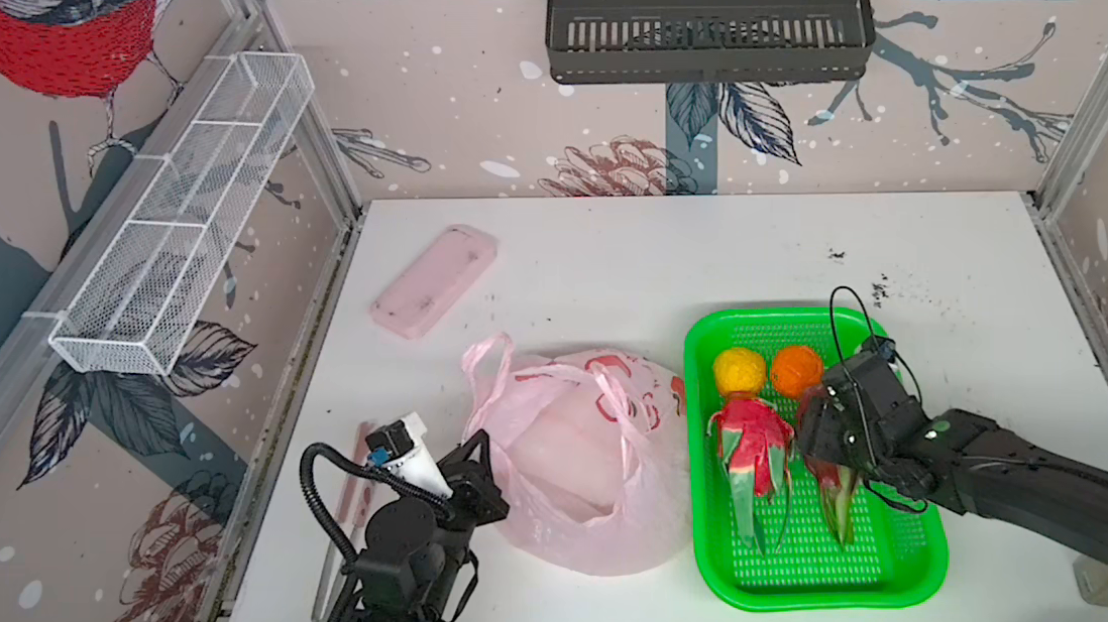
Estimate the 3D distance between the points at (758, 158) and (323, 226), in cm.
75.2
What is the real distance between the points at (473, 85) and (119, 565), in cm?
74.1
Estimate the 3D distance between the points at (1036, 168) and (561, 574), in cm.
99.9
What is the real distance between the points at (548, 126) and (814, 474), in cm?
67.3
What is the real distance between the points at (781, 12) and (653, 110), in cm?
27.0
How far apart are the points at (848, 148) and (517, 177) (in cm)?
56.6
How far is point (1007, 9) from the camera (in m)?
1.04
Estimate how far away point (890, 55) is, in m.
1.10
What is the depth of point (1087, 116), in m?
1.15
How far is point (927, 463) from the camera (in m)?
0.63
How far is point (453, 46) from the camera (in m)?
1.08
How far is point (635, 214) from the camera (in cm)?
126.4
